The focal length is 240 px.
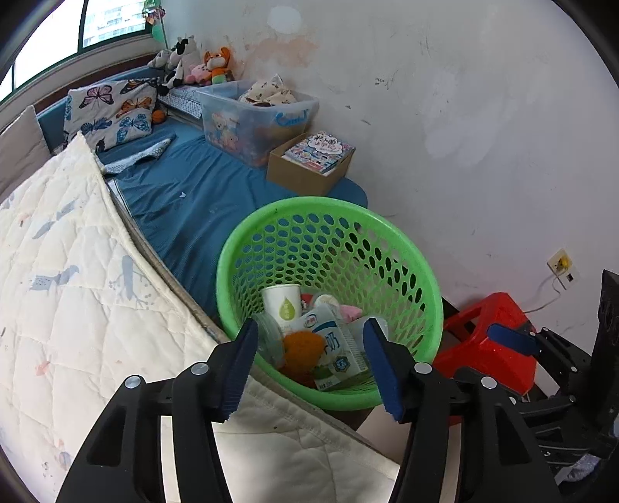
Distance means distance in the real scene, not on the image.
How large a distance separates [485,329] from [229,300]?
65.9 cm

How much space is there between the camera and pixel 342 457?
124 mm

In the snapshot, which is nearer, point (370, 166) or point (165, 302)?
point (165, 302)

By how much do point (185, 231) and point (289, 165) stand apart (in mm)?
368

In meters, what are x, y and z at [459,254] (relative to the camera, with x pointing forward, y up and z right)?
(0.777, 0.035, 0.575)

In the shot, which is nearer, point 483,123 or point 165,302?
point 165,302

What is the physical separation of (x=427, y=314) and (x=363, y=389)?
126 mm

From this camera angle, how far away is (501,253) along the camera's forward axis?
2.147 feet

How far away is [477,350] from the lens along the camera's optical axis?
48.9 centimetres

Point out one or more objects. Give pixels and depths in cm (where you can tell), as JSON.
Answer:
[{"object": "orange peel", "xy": [302, 346], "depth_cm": 29.2}, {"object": "green perforated basket", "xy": [410, 267], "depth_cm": 31.5}, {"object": "quilted white bedcover", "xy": [77, 294]}, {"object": "paper cup", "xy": [282, 302], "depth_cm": 35.0}, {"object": "milk carton", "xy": [337, 348], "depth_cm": 28.9}]

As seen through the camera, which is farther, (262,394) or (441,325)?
(441,325)

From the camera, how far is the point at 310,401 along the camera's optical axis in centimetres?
17.2

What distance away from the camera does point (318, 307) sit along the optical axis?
0.34 metres

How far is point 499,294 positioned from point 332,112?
875 mm

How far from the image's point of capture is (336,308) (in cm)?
34.2

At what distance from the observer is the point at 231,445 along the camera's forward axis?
0.379ft

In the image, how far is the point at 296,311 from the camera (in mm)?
351

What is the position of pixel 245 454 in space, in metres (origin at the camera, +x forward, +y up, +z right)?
(0.114, -0.125, -0.041)
